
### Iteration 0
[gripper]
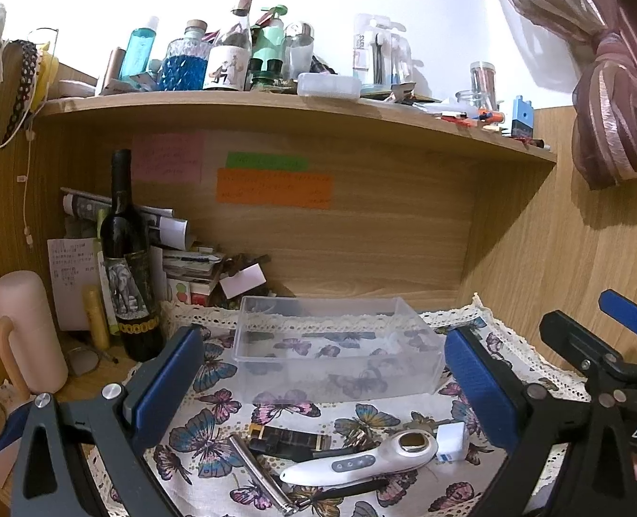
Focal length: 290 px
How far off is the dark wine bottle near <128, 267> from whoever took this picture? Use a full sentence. In camera coordinates, the dark wine bottle near <128, 267> has a depth of 31.0 cm.
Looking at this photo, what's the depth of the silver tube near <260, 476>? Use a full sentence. The camera's distance to the silver tube near <260, 476> comes out to 21.1 cm.
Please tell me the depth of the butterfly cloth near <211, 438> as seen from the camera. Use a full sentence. In this image, the depth of the butterfly cloth near <211, 438> is roughly 24.6 cm.
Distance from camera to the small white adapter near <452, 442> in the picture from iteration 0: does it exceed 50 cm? no

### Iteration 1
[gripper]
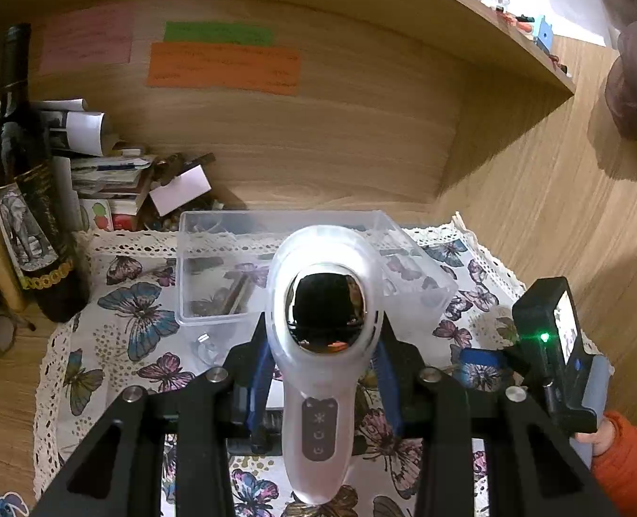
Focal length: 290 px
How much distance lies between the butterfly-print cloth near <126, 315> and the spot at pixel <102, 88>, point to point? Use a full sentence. The distance from the butterfly-print cloth near <126, 315> to the spot at pixel <102, 88> is 28.9 cm.

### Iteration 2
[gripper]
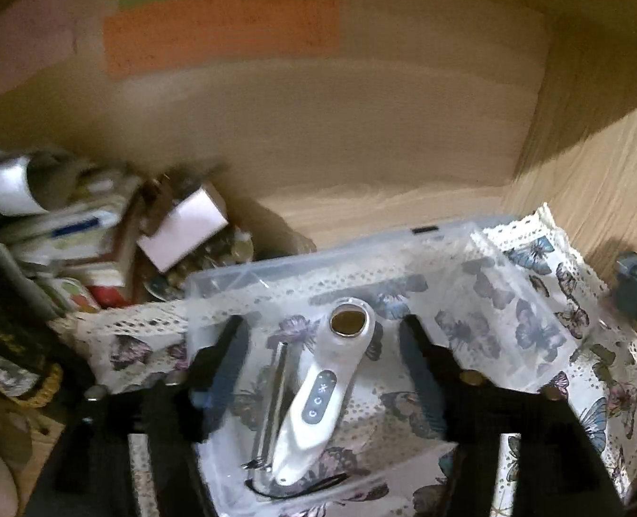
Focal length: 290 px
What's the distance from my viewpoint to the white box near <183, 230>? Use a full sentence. The white box near <183, 230> lies at roughly 20.8 cm from the camera.
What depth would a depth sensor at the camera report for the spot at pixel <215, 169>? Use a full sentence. The spot at pixel <215, 169> appears at a camera distance of 25.8 cm.
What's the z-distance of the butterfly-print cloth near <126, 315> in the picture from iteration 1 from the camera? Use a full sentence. The z-distance from the camera to the butterfly-print cloth near <126, 315> in the picture from iteration 1 is 24.0 cm.
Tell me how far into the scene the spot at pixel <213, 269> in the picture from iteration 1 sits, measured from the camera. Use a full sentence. The spot at pixel <213, 269> in the picture from iteration 1 appears at a camera distance of 33.4 cm.

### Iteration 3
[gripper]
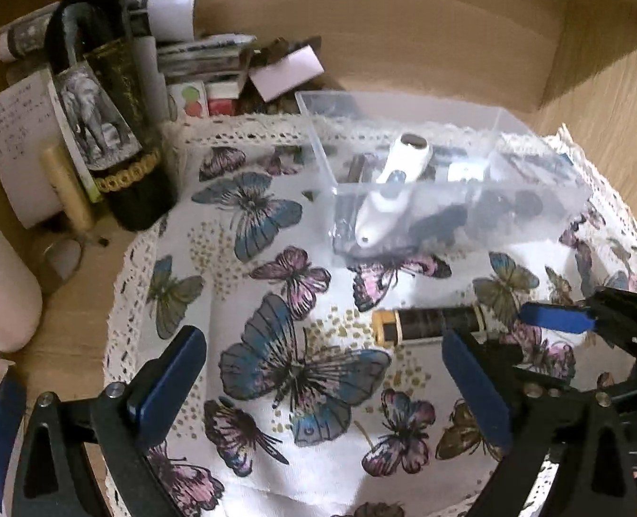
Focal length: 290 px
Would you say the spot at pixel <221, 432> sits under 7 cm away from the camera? no

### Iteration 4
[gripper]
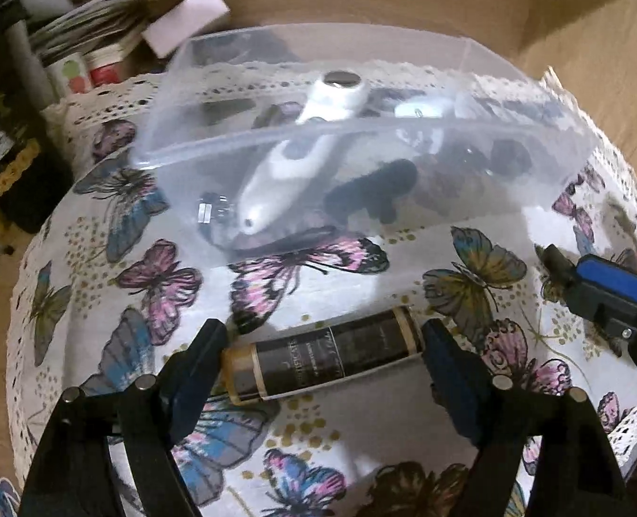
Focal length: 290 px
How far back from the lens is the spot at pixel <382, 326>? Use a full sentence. The range from the camera to the spot at pixel <382, 326> is 11.1 cm.

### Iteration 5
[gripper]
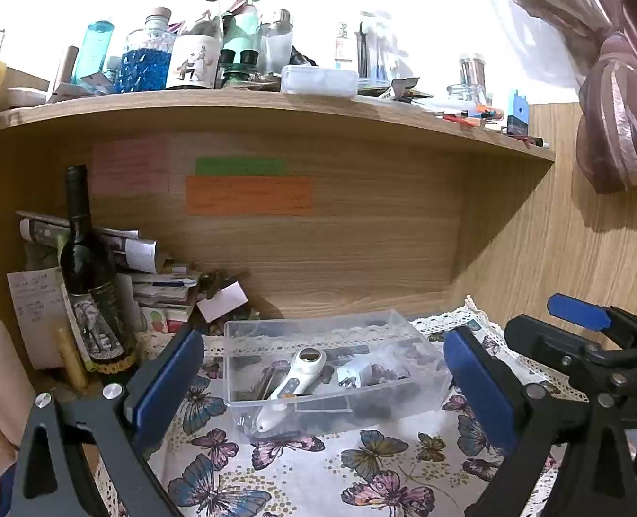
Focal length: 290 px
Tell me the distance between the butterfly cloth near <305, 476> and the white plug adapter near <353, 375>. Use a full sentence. The 3D distance between the butterfly cloth near <305, 476> and the white plug adapter near <353, 375> comes to 15.1 cm.
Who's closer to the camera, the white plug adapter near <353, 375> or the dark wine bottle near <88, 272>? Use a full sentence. Between the white plug adapter near <353, 375> and the dark wine bottle near <88, 272>, the one more in the foreground is the dark wine bottle.
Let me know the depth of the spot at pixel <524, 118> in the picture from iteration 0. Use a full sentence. The spot at pixel <524, 118> in the picture from iteration 0 sits 35.8 cm from the camera.
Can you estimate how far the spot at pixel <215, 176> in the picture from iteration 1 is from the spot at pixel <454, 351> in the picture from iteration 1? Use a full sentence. A string stretched from the spot at pixel <454, 351> in the picture from iteration 1 to the spot at pixel <215, 176> in the picture from iteration 1 would measure 39.1 cm.
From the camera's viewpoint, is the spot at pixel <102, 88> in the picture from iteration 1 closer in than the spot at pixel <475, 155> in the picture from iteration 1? yes
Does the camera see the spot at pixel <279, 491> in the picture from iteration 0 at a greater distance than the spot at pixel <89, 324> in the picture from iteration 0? no
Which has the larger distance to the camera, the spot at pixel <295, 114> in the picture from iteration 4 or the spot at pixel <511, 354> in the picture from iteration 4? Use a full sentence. Comparing the spot at pixel <511, 354> in the picture from iteration 4 and the spot at pixel <295, 114> in the picture from iteration 4, the more distant object is the spot at pixel <295, 114> in the picture from iteration 4.
